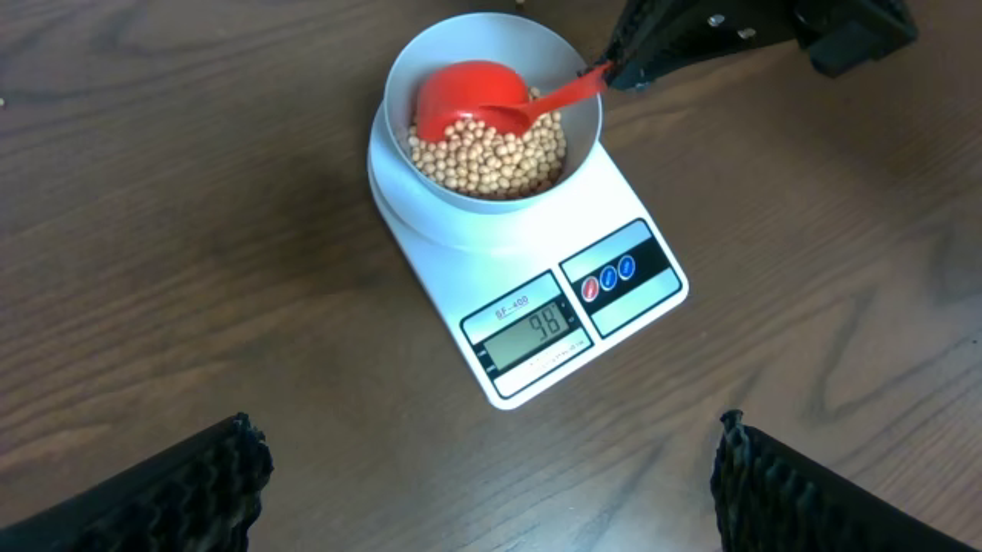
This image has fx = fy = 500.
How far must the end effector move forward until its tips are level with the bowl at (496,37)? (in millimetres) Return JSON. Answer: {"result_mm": 258}
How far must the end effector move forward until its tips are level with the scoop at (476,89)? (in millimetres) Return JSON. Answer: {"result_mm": 196}
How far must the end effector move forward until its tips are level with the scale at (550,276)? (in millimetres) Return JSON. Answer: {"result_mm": 210}
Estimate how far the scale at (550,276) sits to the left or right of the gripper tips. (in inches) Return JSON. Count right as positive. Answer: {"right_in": 1.4}
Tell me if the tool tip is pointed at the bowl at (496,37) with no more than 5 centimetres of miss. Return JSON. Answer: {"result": false}
